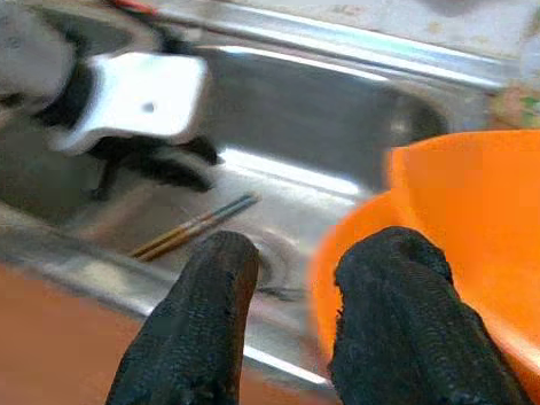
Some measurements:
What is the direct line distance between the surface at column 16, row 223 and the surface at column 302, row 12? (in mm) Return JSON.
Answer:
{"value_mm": 472}
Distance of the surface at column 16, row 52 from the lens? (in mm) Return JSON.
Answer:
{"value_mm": 240}
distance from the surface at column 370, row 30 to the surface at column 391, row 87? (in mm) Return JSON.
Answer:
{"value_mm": 115}
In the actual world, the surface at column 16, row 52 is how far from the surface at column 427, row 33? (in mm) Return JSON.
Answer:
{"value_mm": 466}
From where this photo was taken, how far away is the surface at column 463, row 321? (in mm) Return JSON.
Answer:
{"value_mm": 67}
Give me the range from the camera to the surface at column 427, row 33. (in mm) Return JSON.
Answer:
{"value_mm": 554}
